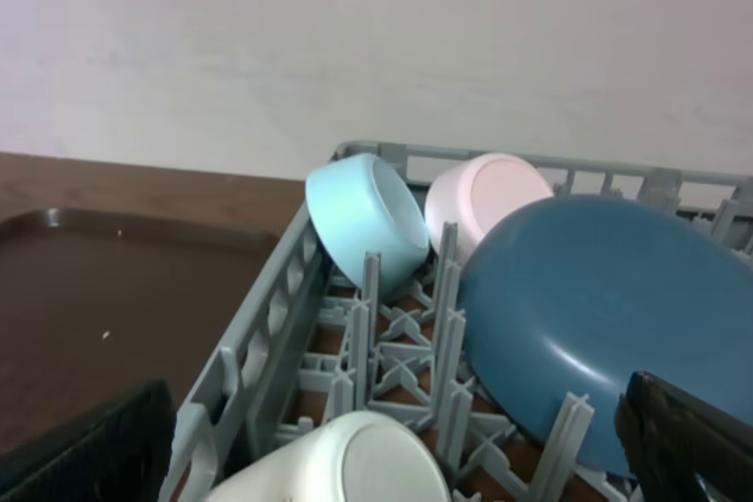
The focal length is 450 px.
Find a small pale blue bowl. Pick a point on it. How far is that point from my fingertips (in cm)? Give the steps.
Where the fingertips would meet: at (387, 415), depth: about 9.5 cm
Small pale blue bowl: at (367, 216), depth: about 32.1 cm
Ahead = object depth - fingertip depth = 32.1 - 9.5 = 22.6 cm
Right of the fingertips: about -1.5 cm
Down from the fingertips: about -5.8 cm
Straight-line distance = sqrt(ahead^2 + right^2 + down^2) = sqrt(22.6^2 + (-1.5)^2 + (-5.8)^2) = 23.4 cm
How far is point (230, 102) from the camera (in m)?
0.580
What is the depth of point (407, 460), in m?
0.151
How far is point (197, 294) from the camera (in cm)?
38.9
